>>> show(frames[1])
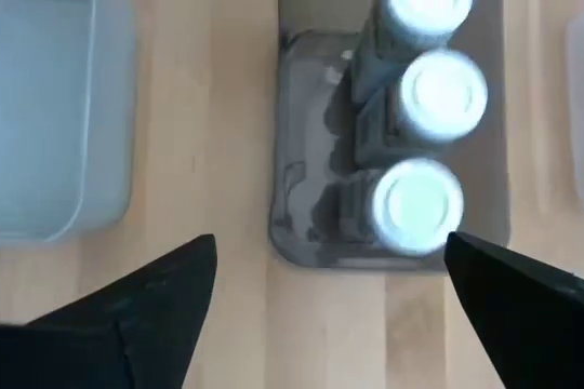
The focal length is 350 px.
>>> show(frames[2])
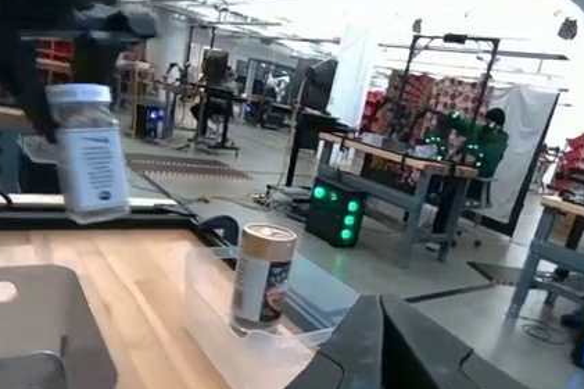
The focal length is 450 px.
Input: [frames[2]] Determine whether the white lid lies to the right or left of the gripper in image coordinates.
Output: left
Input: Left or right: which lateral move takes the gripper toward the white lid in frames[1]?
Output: right
